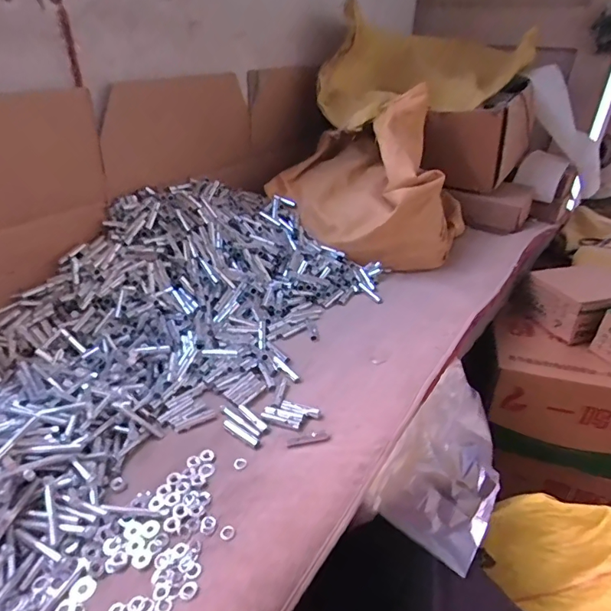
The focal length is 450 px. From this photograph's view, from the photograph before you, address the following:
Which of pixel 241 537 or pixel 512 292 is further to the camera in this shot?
pixel 512 292

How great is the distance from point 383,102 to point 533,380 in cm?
51.9

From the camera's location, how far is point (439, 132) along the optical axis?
2.721 feet

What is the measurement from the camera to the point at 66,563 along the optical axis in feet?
1.168

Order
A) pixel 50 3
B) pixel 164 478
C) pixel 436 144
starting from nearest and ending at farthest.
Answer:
pixel 164 478 < pixel 50 3 < pixel 436 144

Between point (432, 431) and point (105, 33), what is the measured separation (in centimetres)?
63.2

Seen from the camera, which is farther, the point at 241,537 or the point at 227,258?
the point at 227,258

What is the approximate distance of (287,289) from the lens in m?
0.669

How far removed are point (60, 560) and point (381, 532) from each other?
0.976ft

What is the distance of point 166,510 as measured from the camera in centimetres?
39.5

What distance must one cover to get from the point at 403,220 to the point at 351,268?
114 millimetres

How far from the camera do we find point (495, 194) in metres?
0.870

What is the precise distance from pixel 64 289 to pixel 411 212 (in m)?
0.520

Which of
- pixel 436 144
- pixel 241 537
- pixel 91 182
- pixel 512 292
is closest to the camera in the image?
pixel 241 537

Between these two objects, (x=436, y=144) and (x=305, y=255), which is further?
(x=436, y=144)

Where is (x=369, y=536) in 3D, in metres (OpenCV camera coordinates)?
(0.067, 0.243, 0.476)

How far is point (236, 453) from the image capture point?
1.487ft

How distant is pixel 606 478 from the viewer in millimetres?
711

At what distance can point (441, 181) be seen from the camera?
2.424ft

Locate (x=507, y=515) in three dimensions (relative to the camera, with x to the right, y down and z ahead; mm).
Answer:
(249, 259, 558)

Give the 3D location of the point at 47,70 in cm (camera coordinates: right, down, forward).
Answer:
(-31.2, -28.3, 54.6)

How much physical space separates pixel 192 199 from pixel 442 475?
525 millimetres

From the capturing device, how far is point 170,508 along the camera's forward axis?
0.398 metres
